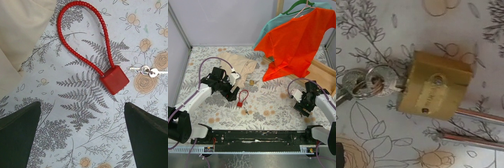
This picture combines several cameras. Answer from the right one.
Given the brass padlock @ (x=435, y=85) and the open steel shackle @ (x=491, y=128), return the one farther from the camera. The more distant is the open steel shackle.
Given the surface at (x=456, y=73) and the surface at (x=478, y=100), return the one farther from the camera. The more distant is the surface at (x=478, y=100).
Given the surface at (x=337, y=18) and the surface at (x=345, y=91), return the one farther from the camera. The more distant is the surface at (x=345, y=91).
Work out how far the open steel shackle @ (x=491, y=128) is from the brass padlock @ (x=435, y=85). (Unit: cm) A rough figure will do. Estimated: 5 cm.
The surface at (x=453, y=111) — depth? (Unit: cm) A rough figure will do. Estimated at 15 cm.
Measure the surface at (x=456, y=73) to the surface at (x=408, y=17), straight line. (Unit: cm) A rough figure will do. Roughly 3 cm.
